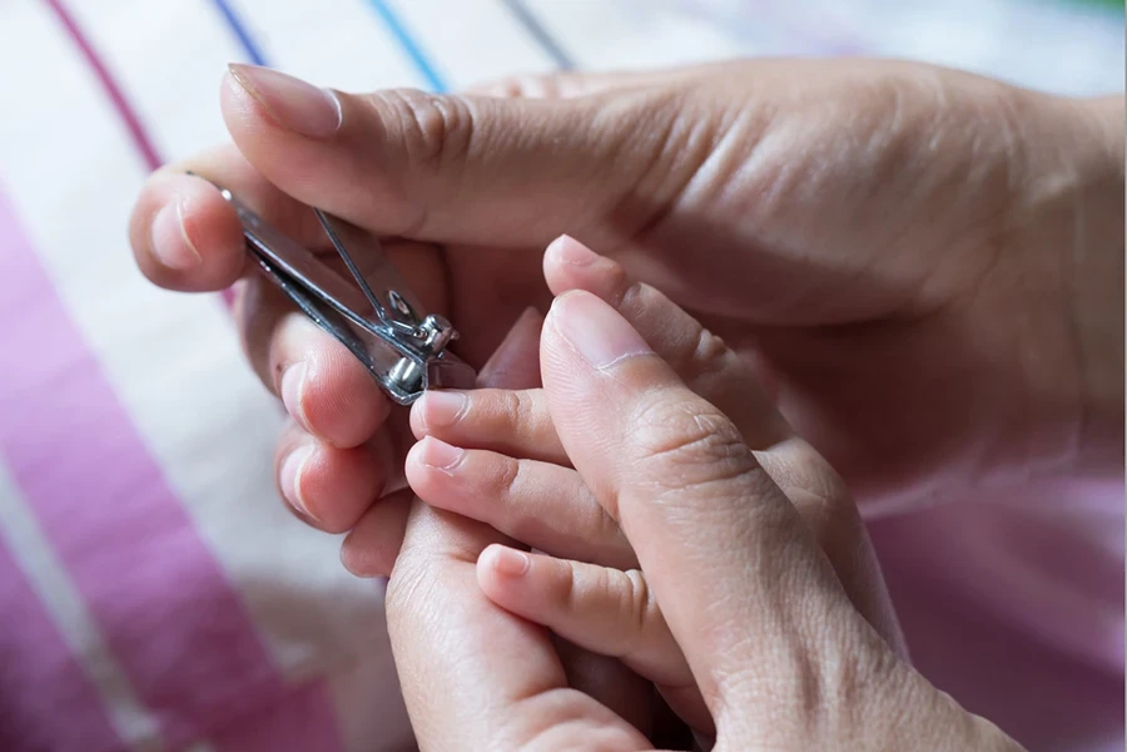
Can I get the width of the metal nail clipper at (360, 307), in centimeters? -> Around 1.4 cm across.
